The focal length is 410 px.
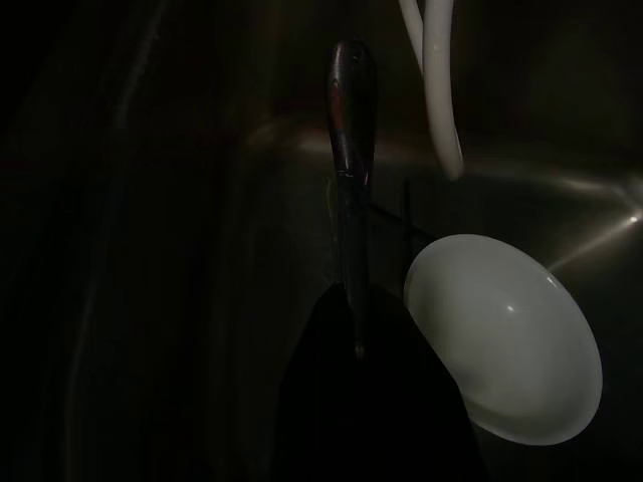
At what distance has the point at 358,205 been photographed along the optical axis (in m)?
0.091

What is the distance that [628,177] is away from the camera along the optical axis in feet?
1.167

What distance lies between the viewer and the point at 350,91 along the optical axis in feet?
0.329

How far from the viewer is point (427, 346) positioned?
7.7cm

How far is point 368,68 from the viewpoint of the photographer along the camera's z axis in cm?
10.2

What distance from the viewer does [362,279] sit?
0.088 m

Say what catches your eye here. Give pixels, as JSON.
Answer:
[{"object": "thin dark utensil", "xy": [349, 152]}, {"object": "white bowl", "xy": [508, 336]}]
